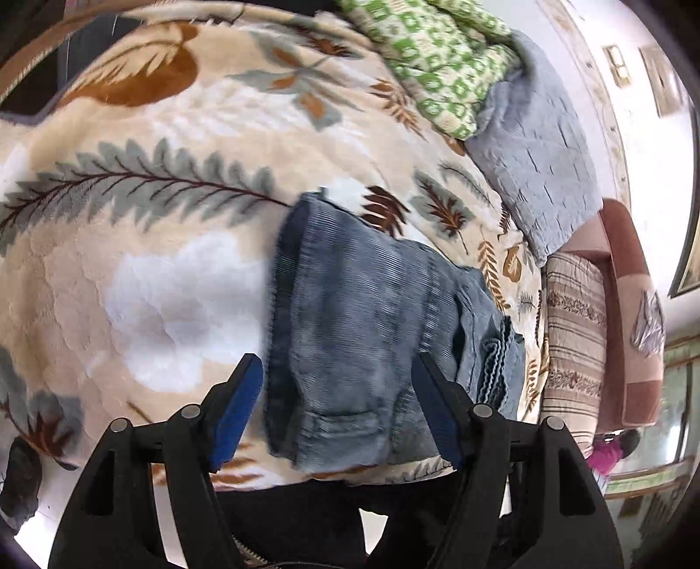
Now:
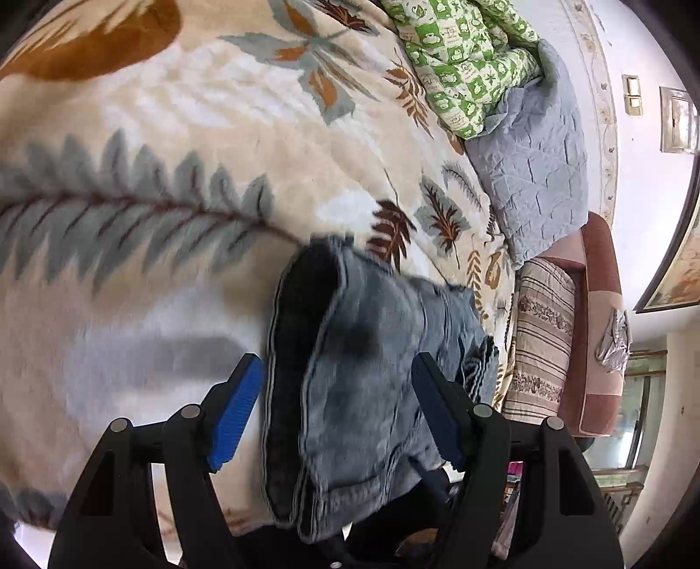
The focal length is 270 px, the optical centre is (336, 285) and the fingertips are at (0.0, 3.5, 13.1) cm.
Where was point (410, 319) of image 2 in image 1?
[384, 254]
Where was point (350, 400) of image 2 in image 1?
[337, 327]
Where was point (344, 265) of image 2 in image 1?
[317, 205]
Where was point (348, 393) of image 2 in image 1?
[335, 320]
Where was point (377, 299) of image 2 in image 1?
[349, 232]
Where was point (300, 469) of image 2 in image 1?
[296, 402]
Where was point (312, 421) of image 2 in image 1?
[302, 340]
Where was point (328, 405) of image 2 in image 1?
[317, 328]
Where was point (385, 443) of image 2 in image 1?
[380, 377]
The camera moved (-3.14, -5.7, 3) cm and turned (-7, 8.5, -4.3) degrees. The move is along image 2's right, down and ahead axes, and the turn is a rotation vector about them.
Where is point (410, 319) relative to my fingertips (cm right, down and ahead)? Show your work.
Same point in image 1: (384, 254)
Lens distortion: small
With the camera's turn undone = (384, 254) rotated by (7, -8.5, 4.3) degrees = (347, 223)
Shift in y = 223 - 319 = -96 px
Pixels from centre = 223 - 285 = -62 px
Depth = (focal length * move down - pixels from centre * move ahead) / shift = (270 * (-5.7) - (-62) * 3) / (-96) = (-1539 - (-186)) / (-96) = -1353 / (-96) = 14.1 cm
Right of the camera = (x - centre x) * depth / focal length = (410 - 336) * 14.1 / 270 = 3.9 cm
Down from the camera = (y - centre y) * depth / focal length = (319 - 285) * 14.1 / 270 = 1.8 cm
From the fingertips = (right, down, depth) - fingertips = (3.9, 1.8, 14.1) - (0.0, 3.5, 13.1) = (3.9, -1.7, 1.0) cm
Between the fingers? maybe
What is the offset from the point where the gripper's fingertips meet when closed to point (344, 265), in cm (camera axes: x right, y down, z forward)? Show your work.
Same point in image 1: (317, 205)
Lens distortion: small
With the camera's turn undone = (317, 205) rotated by (7, -8.5, 4.3) degrees = (282, 163)
Shift in y = 163 - 265 = -102 px
Pixels from centre = 163 - 285 = -122 px
Depth = (focal length * move down - pixels from centre * move ahead) / shift = (270 * (-5.7) - (-122) * 3) / (-102) = (-1539 - (-366)) / (-102) = -1173 / (-102) = 11.5 cm
Right of the camera = (x - centre x) * depth / focal length = (344 - 336) * 11.5 / 270 = 0.3 cm
Down from the camera = (y - centre y) * depth / focal length = (265 - 285) * 11.5 / 270 = -0.9 cm
From the fingertips = (right, down, depth) - fingertips = (0.3, -0.9, 11.5) - (0.0, 3.5, 13.1) = (0.3, -4.4, -1.6) cm
Between the fingers? no
